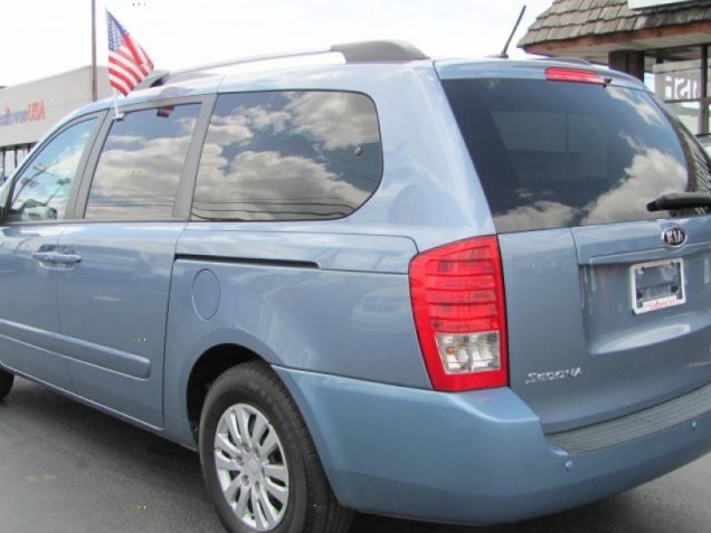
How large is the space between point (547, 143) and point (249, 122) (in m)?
1.21

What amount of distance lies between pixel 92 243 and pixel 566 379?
2375 millimetres

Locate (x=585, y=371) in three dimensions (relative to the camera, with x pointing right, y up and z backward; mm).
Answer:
(762, -349, -2780)

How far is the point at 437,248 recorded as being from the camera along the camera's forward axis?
2634 millimetres

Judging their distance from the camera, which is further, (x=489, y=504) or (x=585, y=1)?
(x=585, y=1)

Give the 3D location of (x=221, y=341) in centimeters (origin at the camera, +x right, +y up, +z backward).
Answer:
(-51, -29, -320)

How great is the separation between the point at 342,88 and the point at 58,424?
305 cm

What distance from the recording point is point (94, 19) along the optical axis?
87.9ft

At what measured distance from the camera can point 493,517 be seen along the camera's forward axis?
262 centimetres

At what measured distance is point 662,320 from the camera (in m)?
3.04

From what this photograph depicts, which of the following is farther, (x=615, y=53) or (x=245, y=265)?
(x=615, y=53)

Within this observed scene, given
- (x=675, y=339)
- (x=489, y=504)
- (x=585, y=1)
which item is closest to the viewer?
(x=489, y=504)

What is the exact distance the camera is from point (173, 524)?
357 centimetres

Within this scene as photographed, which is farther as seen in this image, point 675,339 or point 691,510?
point 691,510

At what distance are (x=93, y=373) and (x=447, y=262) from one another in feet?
7.22

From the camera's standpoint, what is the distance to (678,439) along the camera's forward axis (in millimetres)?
2927

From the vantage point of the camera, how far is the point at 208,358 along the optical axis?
3.38 meters

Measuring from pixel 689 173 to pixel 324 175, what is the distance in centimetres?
148

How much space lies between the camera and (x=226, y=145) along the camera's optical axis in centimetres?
348

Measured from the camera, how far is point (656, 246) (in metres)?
2.98

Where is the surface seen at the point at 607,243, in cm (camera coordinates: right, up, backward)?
(85, 8, -284)

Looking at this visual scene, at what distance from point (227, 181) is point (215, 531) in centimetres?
146

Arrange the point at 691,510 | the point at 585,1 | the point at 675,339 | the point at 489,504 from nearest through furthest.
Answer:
1. the point at 489,504
2. the point at 675,339
3. the point at 691,510
4. the point at 585,1
